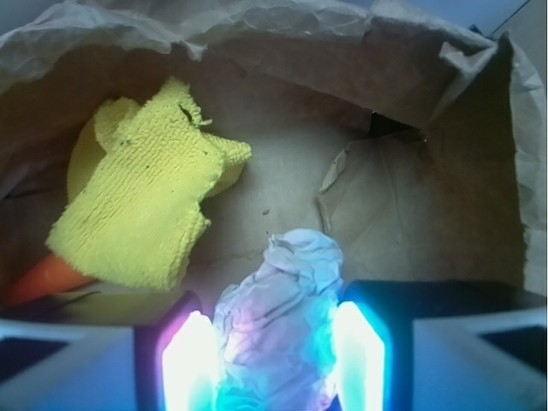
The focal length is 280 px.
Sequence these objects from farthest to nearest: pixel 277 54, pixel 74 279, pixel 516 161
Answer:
pixel 74 279
pixel 277 54
pixel 516 161

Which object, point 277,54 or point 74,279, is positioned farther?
point 74,279

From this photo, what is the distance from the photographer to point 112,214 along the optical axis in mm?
119

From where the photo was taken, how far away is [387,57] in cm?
8.9

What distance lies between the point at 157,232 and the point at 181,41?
74 mm

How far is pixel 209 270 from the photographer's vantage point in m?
0.176

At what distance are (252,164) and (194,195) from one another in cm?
7.3

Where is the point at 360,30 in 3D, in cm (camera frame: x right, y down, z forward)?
(3.1, -5.5, 8.3)

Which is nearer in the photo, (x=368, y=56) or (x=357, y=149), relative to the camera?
(x=368, y=56)

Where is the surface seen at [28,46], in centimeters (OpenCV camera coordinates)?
(-6.8, -4.8, 7.5)

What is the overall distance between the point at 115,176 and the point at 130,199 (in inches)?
0.45

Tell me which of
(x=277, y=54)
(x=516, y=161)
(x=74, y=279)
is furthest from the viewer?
(x=74, y=279)

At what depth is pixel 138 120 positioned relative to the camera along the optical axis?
0.373 feet

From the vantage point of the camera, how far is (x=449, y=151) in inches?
5.05

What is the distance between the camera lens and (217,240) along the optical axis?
18.0cm

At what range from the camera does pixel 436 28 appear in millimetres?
69

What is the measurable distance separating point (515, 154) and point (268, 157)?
130 millimetres

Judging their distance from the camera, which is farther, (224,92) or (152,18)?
(224,92)

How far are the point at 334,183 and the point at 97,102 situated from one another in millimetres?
135

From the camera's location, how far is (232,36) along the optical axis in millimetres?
97

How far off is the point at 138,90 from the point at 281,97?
7.7 centimetres

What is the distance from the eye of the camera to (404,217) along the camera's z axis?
179 millimetres

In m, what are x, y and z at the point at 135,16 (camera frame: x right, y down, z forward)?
(-0.040, -0.061, 0.085)
